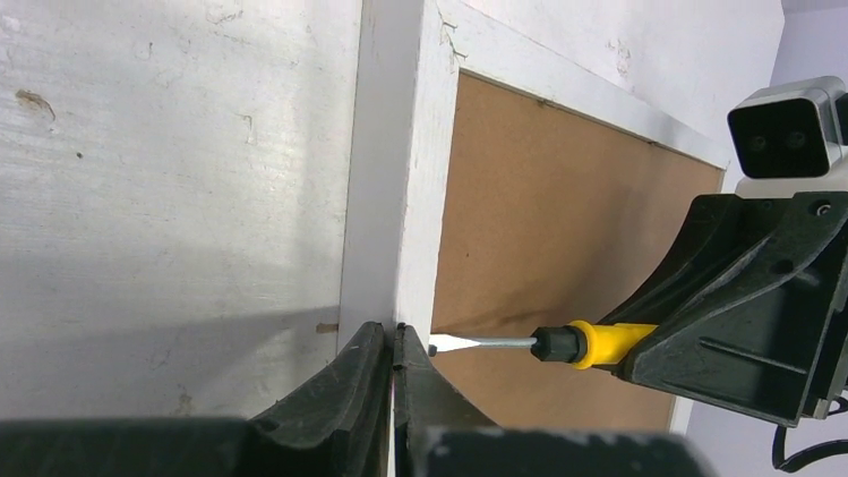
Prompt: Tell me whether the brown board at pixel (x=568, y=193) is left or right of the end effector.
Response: Right

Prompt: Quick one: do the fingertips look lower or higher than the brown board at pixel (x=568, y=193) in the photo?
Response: Lower

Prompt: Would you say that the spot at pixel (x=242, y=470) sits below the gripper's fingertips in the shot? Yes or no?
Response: Yes

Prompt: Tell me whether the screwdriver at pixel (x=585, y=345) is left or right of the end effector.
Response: Right

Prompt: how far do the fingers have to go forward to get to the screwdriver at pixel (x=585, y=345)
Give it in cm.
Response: 2.4 centimetres

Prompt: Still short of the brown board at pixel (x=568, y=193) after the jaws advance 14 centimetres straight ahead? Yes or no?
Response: No

